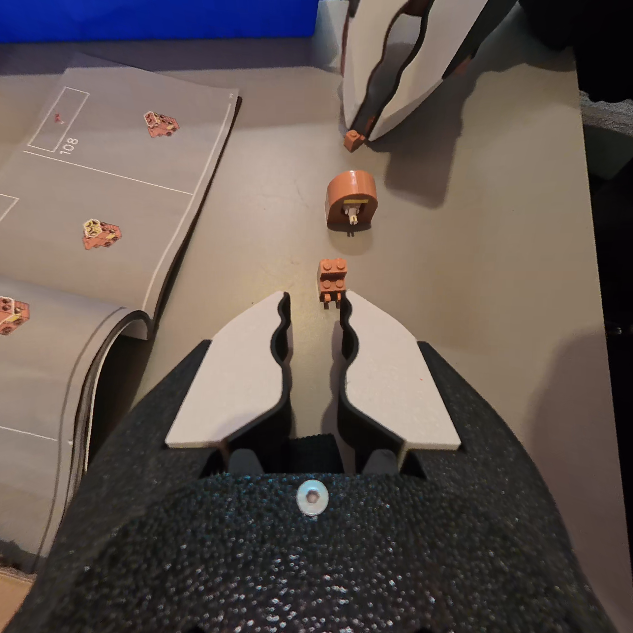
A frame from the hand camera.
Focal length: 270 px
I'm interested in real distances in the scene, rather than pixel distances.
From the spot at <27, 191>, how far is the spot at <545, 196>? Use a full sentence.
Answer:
The segment joining the spot at <27, 191> and the spot at <545, 196> has a length of 37.0 cm.
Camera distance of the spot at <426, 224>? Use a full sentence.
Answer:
Judging by eye, the spot at <426, 224> is 19.7 cm from the camera.
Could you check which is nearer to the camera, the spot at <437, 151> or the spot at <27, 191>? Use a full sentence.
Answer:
Checking the spot at <437, 151> against the spot at <27, 191>, the one with less depth is the spot at <27, 191>.
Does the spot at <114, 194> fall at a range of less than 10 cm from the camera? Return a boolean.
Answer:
false
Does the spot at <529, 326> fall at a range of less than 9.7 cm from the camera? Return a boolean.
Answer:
false
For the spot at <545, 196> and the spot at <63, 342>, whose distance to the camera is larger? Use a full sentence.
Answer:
In this photo, of the spot at <545, 196> and the spot at <63, 342>, the more distant one is the spot at <545, 196>.
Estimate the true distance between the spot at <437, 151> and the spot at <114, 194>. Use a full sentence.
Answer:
A string stretched from the spot at <437, 151> to the spot at <114, 194> would measure 24.0 cm.
